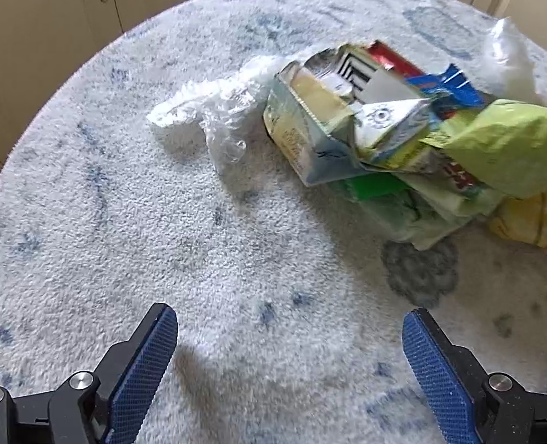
depth reading for the round table at (121, 276) - 13.7 centimetres.
estimated depth of the green snack bag at (521, 148) - 9.4 centimetres.
the point at (387, 195) depth value - 13.6 centimetres.
depth to the point at (303, 217) - 15.3 centimetres.
the crushed carton at (330, 125) camera depth - 11.8 centimetres.
straight-line distance the green snack bag at (521, 148) to the crushed carton at (330, 125) - 6.9 centimetres.
camera proximity the point at (422, 150) vs the point at (373, 292) - The point at (422, 150).
closer to camera (the point at (312, 6) vs the point at (283, 331)) - The point at (283, 331).
